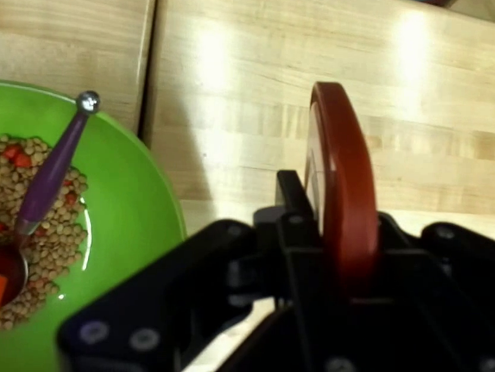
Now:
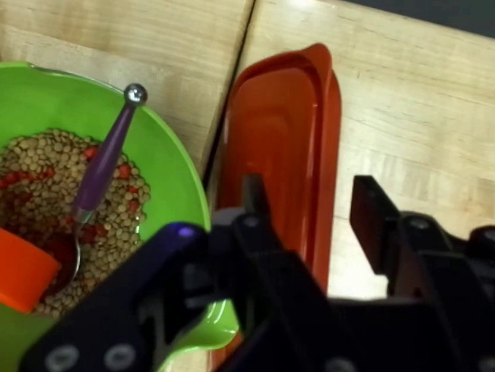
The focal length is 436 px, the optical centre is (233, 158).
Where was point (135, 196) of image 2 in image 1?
[71, 189]
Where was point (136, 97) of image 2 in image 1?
[91, 106]
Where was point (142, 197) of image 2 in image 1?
[79, 188]
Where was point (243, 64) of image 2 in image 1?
[161, 32]
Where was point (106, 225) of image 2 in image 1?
[44, 224]
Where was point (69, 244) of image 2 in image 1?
[12, 255]
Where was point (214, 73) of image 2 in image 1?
[132, 45]
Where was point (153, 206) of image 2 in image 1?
[90, 194]
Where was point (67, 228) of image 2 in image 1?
[0, 237]
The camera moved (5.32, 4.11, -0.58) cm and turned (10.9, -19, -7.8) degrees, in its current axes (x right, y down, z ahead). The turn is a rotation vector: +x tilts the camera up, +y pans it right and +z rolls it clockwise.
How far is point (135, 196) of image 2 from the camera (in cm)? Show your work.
Same point in image 1: (71, 189)
Lens distortion: small
Without the rotation = (71, 189) rotated by (-10.9, 19, 7.8) degrees = (212, 258)
Disparity in x = 212 − 135 = 77 px
Pixels from centre = 212 − 233 = -21 px
Depth = (focal length × move right − pixels from centre × move ahead) / disparity = (436 × 5.32 − (-21) × (-0.58)) / 77 = (2319.52 − 12.18) / 77 = 2307.34 / 77 = 30.0 cm
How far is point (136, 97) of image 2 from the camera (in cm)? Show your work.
Same point in image 1: (91, 106)
Lens distortion: small
Without the rotation = (91, 106) rotated by (-10.9, 19, 7.8) degrees = (243, 182)
Disparity in x = 243 − 136 = 107 px
Pixels from centre = 243 − 233 = 10 px
Depth = (focal length × move right − pixels from centre × move ahead) / disparity = (436 × 5.32 − 10 × (-0.58)) / 107 = (2319.52 − (-5.8)) / 107 = 2325.32 / 107 = 21.7 cm
